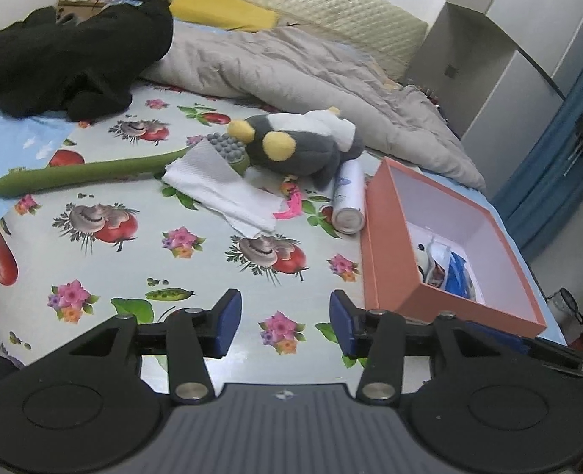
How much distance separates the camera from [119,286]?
0.335 m

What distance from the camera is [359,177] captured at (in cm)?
63.7

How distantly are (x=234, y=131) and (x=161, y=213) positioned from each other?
22.1cm

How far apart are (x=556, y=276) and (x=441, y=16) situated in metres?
2.137

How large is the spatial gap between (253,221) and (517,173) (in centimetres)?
258.4

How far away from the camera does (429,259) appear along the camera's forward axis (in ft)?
1.641

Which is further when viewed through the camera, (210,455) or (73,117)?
(73,117)

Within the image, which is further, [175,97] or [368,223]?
[175,97]

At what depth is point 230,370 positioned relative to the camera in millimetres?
323

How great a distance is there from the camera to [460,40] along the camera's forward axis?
1.787m

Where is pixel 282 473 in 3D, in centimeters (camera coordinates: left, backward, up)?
(0.1, -3.9, -3.7)

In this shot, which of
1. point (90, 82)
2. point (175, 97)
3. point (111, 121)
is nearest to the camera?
point (90, 82)

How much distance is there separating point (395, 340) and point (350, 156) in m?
0.642

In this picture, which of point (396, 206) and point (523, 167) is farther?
point (523, 167)

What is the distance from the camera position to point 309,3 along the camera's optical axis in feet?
5.315

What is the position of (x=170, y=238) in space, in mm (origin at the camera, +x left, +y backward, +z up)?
(168, -419, -3)

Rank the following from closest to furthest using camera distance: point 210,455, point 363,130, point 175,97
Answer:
1. point 210,455
2. point 175,97
3. point 363,130

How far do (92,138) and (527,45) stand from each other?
2.368m

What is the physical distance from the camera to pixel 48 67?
16.89 inches

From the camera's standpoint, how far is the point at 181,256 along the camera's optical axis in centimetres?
40.6

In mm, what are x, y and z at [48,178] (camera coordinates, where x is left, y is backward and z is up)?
(361, -366, 83)

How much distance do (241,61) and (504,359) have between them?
864mm

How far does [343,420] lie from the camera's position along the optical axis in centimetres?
5.1
